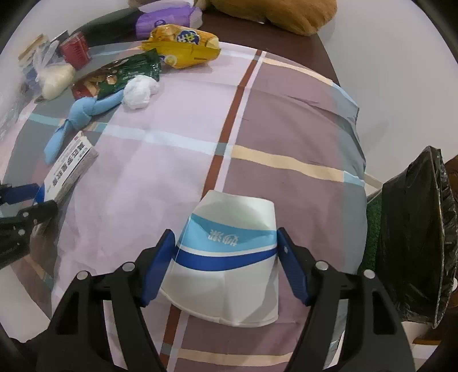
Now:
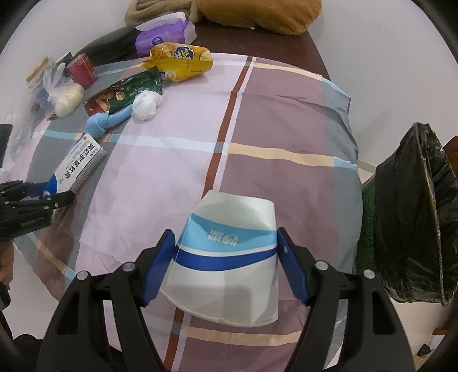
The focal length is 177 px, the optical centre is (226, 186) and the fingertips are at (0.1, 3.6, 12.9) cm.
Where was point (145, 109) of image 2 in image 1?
[138, 96]
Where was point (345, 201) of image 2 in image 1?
[352, 220]
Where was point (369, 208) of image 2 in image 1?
[373, 228]
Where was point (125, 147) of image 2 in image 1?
[112, 139]
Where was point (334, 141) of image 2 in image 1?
[345, 154]
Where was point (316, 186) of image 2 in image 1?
[326, 203]
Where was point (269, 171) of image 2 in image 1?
[276, 182]
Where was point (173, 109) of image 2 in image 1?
[169, 98]
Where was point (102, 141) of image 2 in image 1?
[86, 130]
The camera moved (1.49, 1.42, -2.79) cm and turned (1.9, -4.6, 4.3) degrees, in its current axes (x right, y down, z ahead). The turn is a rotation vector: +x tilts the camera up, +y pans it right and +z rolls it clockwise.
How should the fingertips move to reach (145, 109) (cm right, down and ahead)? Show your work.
In image 1: (138, 96)
Lens distortion: too large to triangulate
Estimated depth ≈ 20.8 cm
Right of the camera ≈ -11.1 cm
Down from the camera ≈ -10.6 cm
Offset = (right, down, depth) - fingertips = (-11.1, -10.6, 20.8) - (0.1, 3.6, 12.9) = (-11.2, -14.2, 7.9) cm
Between the fingers? no
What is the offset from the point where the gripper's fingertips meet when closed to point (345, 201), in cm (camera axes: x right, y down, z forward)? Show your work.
In image 1: (352, 220)
Lens distortion: too large to triangulate
Estimated depth ≈ 17.1 cm
Right of the camera ≈ 13.8 cm
Down from the camera ≈ 1.7 cm
Offset = (right, down, depth) - fingertips = (13.8, 1.7, 17.1) - (0.1, 3.6, 12.9) = (13.7, -1.9, 4.2) cm
Between the fingers? no
